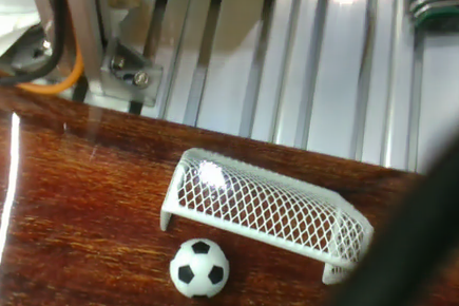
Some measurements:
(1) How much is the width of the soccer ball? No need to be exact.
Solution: About 3 cm.
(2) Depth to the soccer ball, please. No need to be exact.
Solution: About 27 cm.
